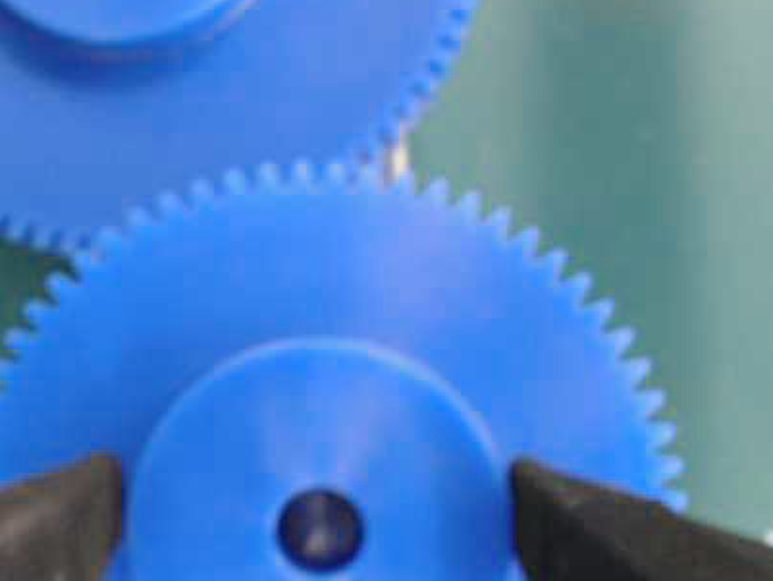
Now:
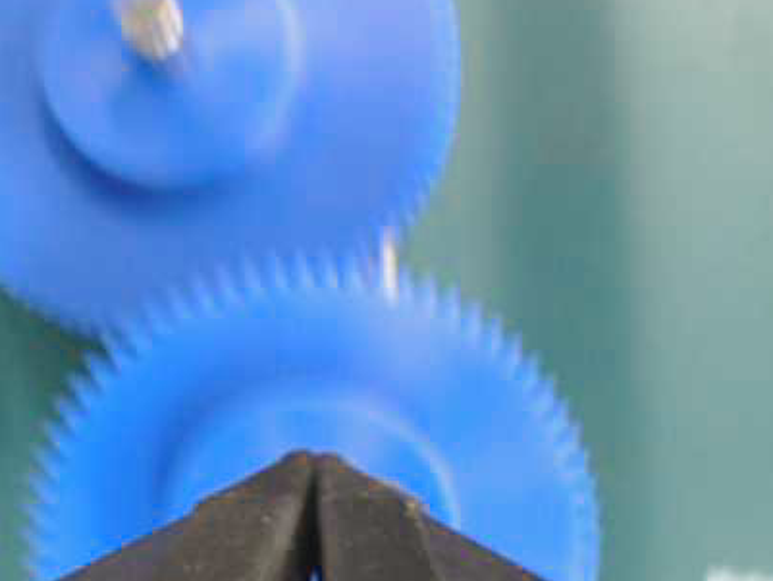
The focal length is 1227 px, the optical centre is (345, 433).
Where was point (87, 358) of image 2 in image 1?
[29, 268]
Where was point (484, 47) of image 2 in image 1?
out of view
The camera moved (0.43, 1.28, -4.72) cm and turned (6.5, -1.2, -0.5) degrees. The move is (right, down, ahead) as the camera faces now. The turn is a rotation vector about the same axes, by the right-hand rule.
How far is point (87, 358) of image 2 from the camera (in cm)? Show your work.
Same point in image 1: (29, 268)
Lens distortion: small
Corrected for the turn = (29, 268) rotated by (-6.5, 1.2, 0.5) degrees = (60, 406)
Disparity in y = 406 − 358 = 48 px
Pixels from centre = 406 − 433 = -27 px
Depth = (focal length × move down − pixels from centre × move ahead) ÷ disparity = (1227 × 1.28 − (-27) × (-4.72)) ÷ 48 = (1570.56 − 127.44) ÷ 48 = 1443.12 ÷ 48 = 30.1 cm
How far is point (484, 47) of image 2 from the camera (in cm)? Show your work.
Same point in image 1: out of view, so can't triangulate
Depth ≈ 30.0 cm
